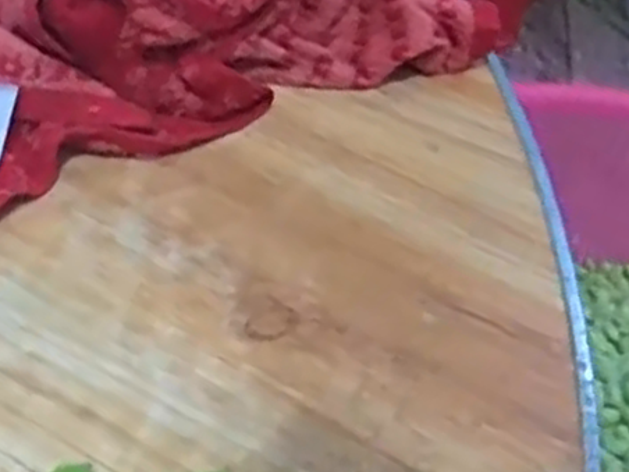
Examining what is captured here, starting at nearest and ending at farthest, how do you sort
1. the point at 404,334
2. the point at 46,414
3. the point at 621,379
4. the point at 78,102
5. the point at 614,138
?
the point at 46,414
the point at 404,334
the point at 78,102
the point at 621,379
the point at 614,138

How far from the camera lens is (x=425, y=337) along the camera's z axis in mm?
348

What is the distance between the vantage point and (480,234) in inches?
15.03

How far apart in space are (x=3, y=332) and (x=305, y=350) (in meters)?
0.104

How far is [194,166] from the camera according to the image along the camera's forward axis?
38.6 centimetres

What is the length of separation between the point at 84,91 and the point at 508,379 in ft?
0.640

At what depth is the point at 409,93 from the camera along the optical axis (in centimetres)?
42.9

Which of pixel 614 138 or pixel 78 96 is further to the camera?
pixel 614 138

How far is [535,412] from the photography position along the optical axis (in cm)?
33.5

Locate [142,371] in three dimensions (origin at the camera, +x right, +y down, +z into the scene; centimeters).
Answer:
(-5.8, 4.5, 32.5)

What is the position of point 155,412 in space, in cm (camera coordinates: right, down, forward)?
(-5.2, 5.7, 31.7)

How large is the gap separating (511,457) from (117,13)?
218 millimetres

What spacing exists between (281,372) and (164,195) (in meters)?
0.090

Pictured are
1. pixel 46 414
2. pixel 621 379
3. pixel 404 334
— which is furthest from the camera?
pixel 621 379

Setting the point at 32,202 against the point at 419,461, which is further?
the point at 32,202

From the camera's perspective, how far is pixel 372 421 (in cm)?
32.4

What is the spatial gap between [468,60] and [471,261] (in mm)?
110

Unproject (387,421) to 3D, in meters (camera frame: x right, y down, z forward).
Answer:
(0.024, 0.060, 0.324)

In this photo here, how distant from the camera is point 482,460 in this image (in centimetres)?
31.8

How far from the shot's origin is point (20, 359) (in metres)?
0.323

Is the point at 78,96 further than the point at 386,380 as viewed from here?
Yes

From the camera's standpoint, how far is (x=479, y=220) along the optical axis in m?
0.386

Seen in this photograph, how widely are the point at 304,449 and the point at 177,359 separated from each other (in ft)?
0.173
